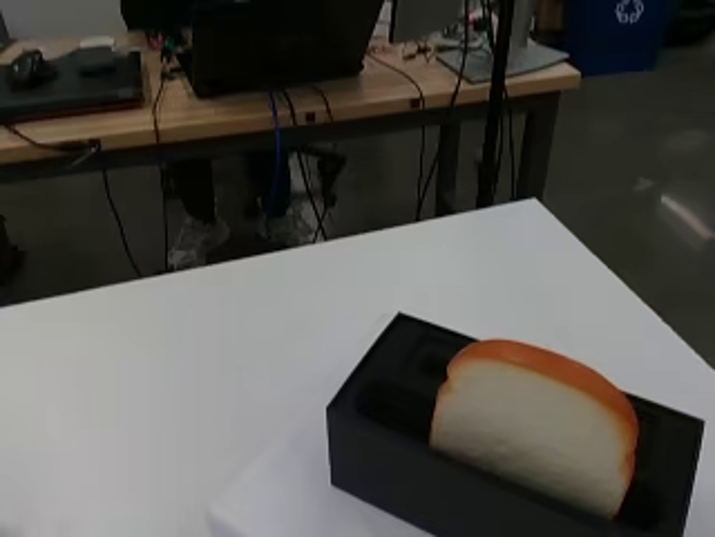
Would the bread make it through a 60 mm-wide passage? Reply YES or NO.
NO
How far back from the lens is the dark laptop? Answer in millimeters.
1318 mm
